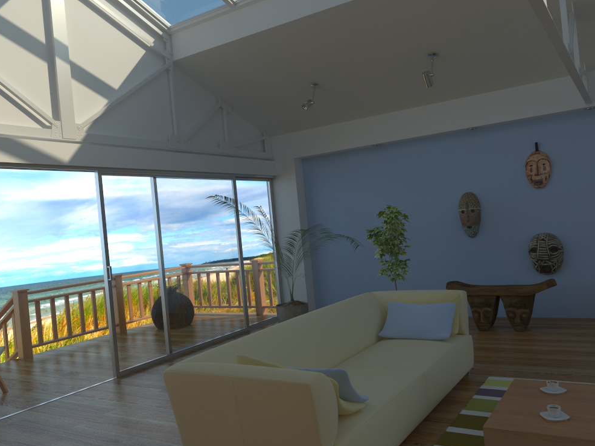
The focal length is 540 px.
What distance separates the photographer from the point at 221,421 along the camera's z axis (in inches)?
98.8

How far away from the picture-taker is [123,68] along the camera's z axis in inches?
216

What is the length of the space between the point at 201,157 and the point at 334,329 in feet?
10.6

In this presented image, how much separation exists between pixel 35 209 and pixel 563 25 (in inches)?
398

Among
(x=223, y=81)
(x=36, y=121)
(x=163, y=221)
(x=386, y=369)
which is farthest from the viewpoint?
(x=223, y=81)

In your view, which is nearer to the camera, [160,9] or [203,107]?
[160,9]

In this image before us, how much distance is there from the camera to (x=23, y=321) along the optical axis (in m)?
6.41

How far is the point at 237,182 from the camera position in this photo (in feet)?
22.8

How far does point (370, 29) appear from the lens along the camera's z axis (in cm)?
515

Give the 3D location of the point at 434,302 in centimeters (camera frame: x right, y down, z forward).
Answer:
(106, 61, 411)

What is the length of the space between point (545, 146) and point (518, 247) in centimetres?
115

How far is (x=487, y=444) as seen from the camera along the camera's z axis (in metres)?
2.62

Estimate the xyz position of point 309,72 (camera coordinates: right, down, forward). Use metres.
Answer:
(0.13, -1.68, 5.94)

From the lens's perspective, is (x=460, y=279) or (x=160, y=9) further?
(x=460, y=279)

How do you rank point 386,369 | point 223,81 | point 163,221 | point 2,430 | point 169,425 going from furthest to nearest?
point 223,81 → point 163,221 → point 2,430 → point 169,425 → point 386,369

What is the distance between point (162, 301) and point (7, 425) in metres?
1.92

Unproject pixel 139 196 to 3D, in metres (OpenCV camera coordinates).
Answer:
(-1.62, -0.27, 5.50)

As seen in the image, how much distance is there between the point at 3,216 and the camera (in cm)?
1050

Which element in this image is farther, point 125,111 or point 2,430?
point 125,111

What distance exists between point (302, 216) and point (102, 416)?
404 centimetres

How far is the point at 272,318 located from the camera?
24.0ft

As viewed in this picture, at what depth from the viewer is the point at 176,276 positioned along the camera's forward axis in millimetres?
5845

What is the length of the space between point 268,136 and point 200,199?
5.66 ft
